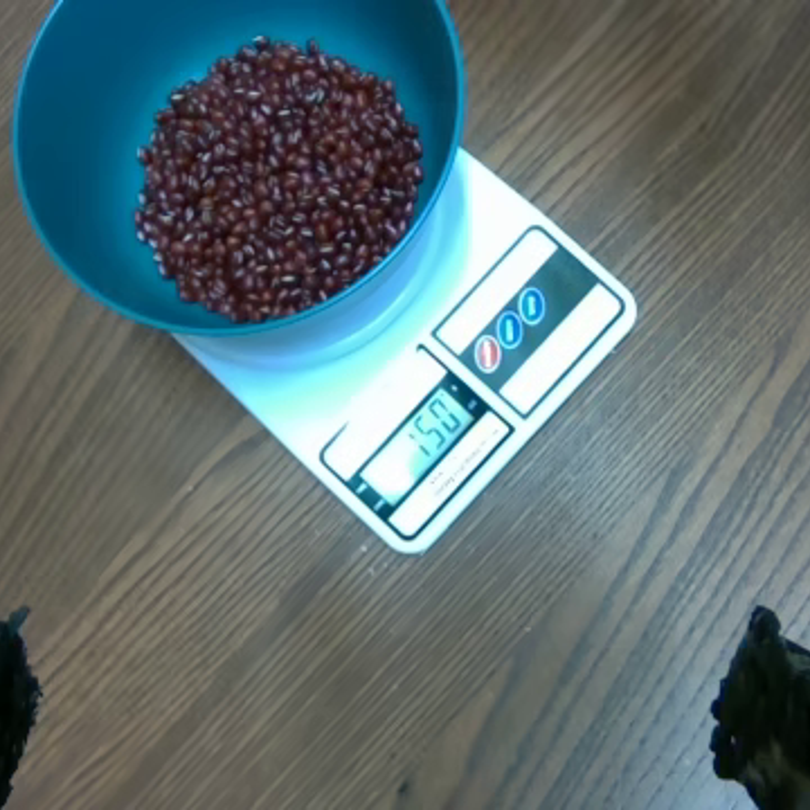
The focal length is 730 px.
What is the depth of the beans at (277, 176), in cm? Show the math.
Physical size ≈ 12.6 cm
Opposite edges: (155, 262), (395, 94)
Size in the image = √((395 - 155)² + (262 - 94)²) = 293 px
Depth = focal length · physical size / size in the image = 730 · 12.6 / 293 = 31.4 cm
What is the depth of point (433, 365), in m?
0.321
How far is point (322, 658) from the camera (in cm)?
32.9
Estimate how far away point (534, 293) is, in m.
0.321
